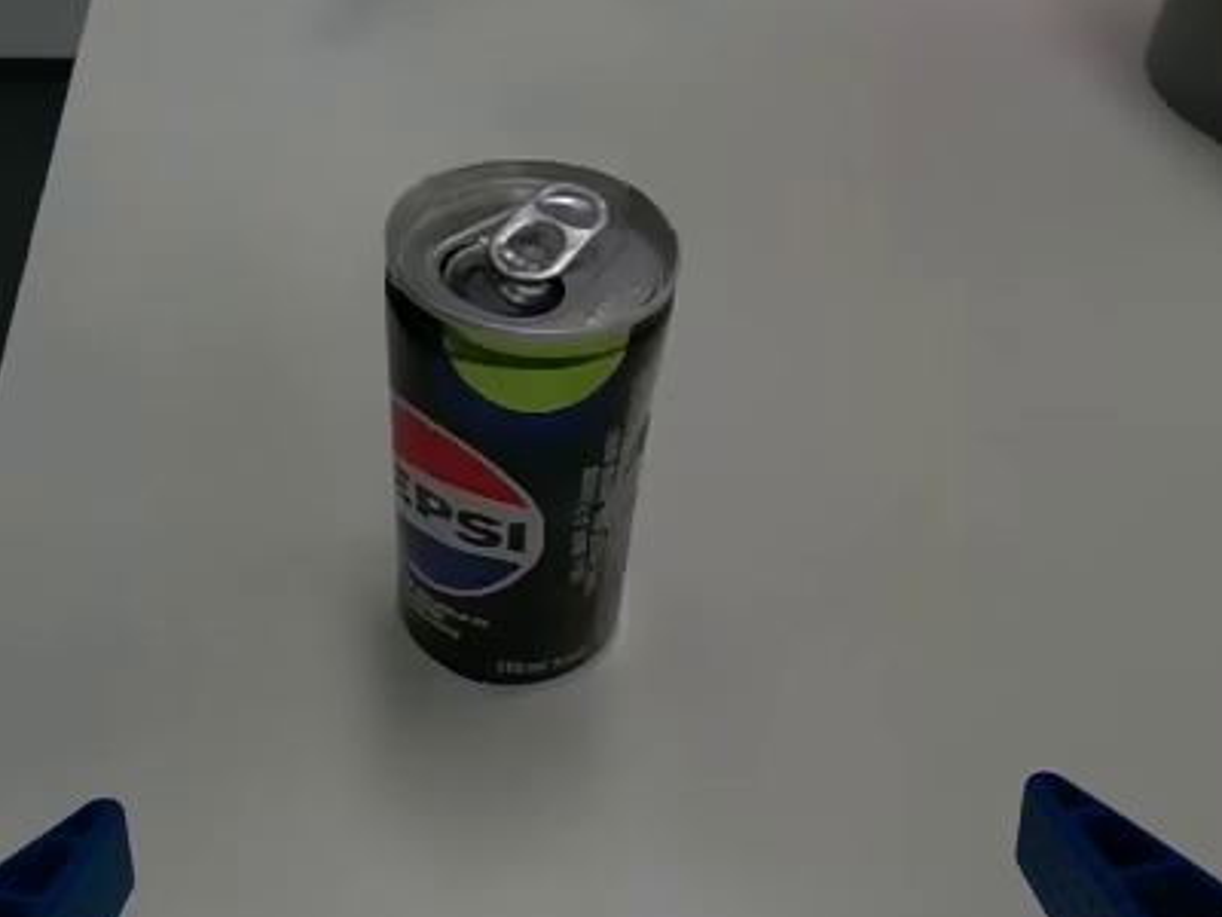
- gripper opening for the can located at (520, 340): 0.046 m
